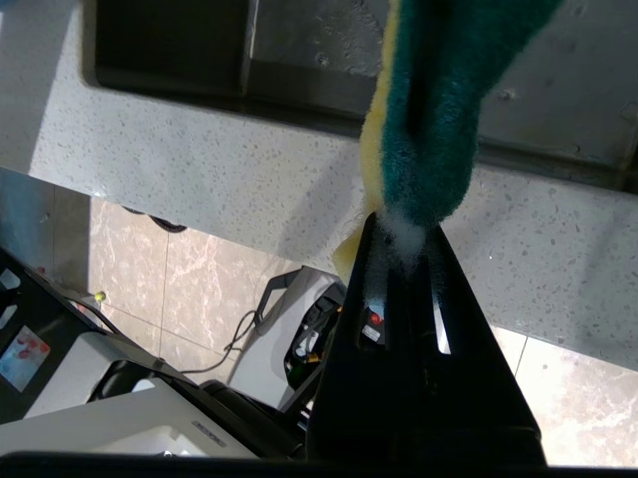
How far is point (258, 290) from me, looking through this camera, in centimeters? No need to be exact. Approximately 144 centimeters.
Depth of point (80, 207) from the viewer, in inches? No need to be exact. Approximately 70 inches.
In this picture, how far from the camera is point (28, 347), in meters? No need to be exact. Approximately 0.51 meters.
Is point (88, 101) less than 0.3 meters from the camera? No.
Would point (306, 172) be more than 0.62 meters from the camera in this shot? No.
